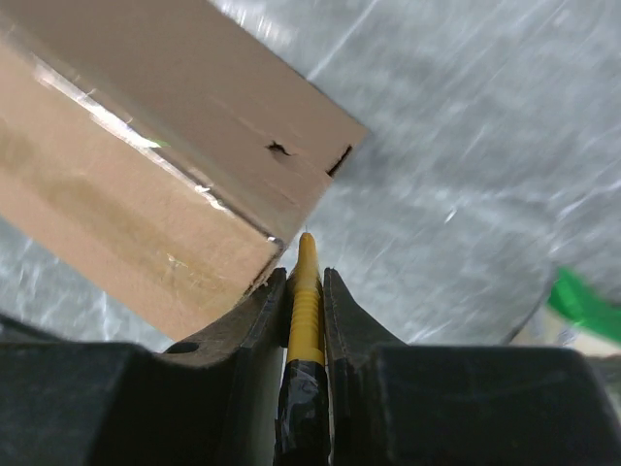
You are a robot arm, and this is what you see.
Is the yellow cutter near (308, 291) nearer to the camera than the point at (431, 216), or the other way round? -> the yellow cutter near (308, 291)
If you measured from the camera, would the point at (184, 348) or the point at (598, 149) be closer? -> the point at (184, 348)
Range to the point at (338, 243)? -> about 32.6 centimetres
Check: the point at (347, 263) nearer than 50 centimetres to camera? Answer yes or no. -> yes
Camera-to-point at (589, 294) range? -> about 27.2 centimetres
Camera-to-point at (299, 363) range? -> about 9.1 centimetres
